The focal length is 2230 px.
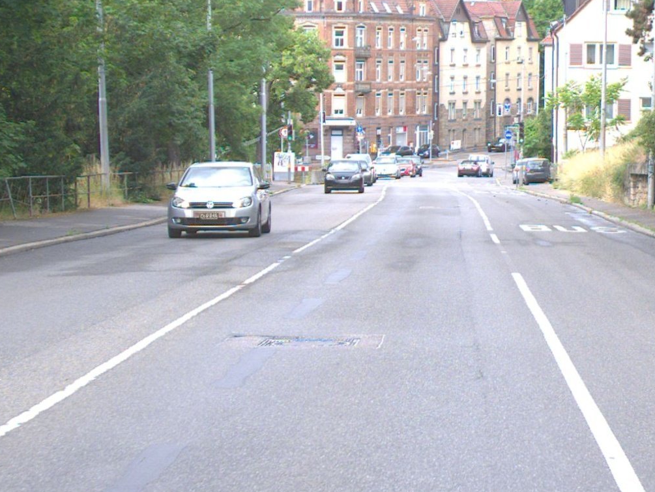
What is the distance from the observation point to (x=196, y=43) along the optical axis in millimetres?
69049

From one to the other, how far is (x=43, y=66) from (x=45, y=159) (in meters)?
2.08

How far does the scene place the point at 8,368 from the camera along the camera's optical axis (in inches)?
629

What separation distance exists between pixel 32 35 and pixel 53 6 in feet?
7.94

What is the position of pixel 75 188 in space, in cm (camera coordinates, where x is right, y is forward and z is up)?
(-607, 5424, 138)

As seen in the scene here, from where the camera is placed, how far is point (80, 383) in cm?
1491

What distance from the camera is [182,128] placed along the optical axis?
71.6m

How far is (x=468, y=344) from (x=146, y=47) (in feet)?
160

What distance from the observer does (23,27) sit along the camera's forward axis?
44.9 meters

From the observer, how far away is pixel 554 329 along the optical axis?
19423mm

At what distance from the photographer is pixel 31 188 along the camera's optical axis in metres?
52.8

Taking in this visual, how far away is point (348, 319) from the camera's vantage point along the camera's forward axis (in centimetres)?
2061

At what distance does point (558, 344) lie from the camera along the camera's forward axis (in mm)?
17984

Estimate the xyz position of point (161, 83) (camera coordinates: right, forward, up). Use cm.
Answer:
(-501, 6780, 489)

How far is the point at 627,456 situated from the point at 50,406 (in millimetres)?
3750

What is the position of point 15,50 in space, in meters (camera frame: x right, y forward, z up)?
(-6.62, 47.83, 4.14)

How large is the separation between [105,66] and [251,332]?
34.8m
